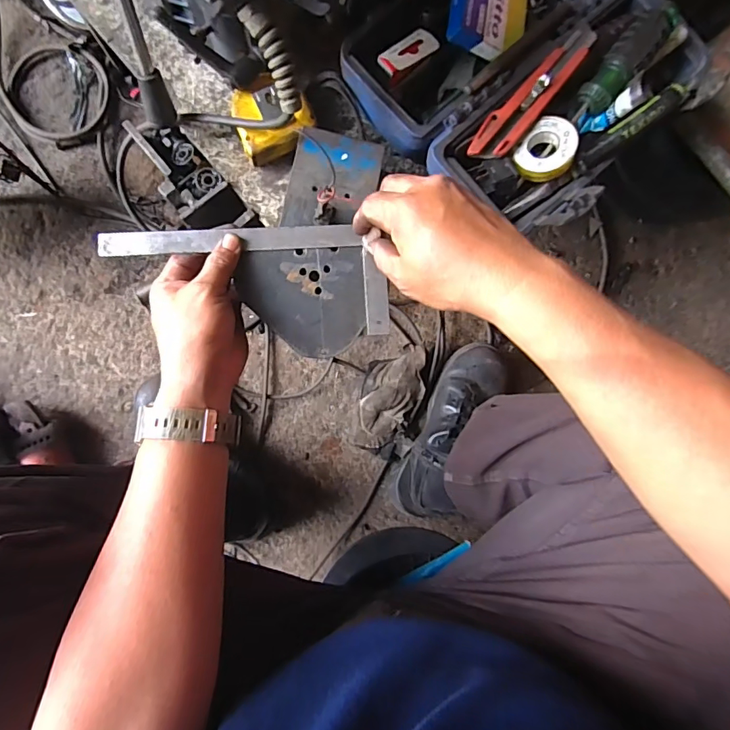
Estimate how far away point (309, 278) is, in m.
0.41
